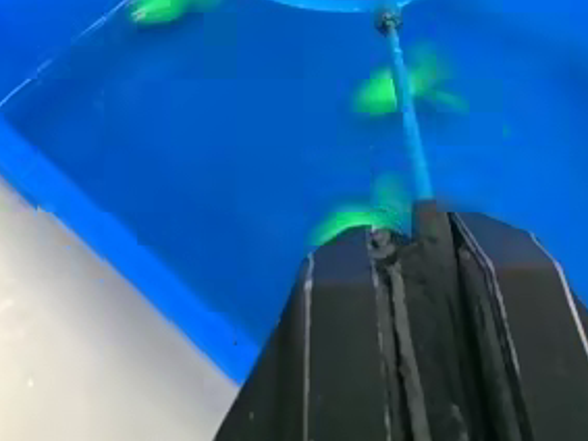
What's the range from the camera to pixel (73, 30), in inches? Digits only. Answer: 12.9
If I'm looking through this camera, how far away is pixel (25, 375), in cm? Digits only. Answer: 29.3
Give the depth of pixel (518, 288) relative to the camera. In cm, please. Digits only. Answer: 6.9
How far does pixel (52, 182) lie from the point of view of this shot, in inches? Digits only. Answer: 10.0
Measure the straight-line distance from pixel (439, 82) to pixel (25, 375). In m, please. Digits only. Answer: 0.179
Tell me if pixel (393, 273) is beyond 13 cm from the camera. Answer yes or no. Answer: no
